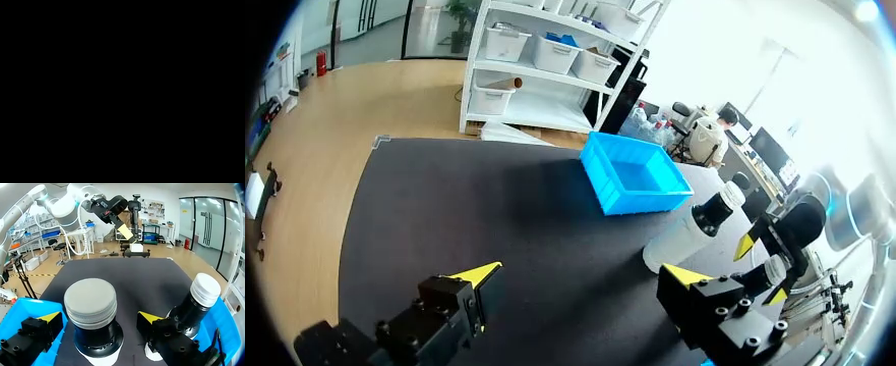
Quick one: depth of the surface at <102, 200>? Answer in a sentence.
By my estimate, the surface at <102, 200> is 27.4 cm from the camera.
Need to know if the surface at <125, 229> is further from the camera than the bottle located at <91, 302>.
yes
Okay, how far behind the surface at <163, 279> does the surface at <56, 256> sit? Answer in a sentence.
How much farther the surface at <56, 256> is than the surface at <163, 279> from the camera: 214.3 cm.
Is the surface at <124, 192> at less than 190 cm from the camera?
no
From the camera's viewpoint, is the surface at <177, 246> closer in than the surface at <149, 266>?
no
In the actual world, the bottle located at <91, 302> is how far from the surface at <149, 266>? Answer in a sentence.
The Euclidean distance from the bottle located at <91, 302> to the surface at <149, 266> measures 50.0 cm.
